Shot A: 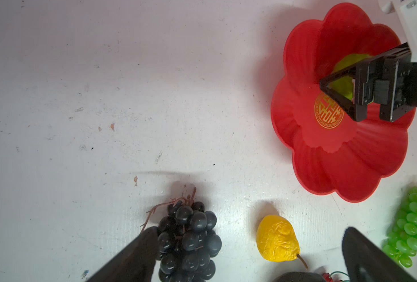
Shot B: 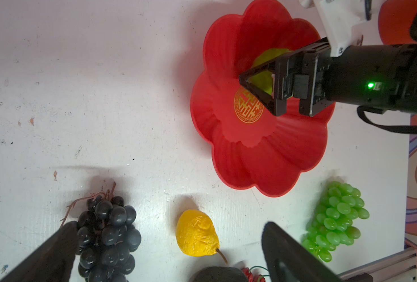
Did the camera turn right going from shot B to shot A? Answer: no
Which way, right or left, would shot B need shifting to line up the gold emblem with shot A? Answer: right
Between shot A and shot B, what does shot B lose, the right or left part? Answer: left
